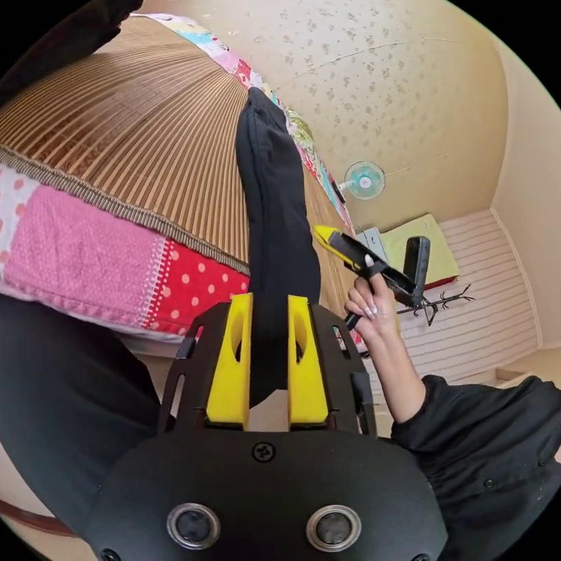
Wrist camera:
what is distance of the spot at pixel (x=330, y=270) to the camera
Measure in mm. roughly 625 mm
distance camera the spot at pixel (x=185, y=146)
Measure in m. roughly 0.211 m
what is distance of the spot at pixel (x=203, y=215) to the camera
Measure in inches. roughly 8.0 in
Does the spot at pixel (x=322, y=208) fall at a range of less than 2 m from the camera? yes
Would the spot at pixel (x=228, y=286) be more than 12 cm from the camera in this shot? yes
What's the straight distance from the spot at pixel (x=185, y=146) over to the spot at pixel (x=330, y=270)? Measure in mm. roughly 526 mm
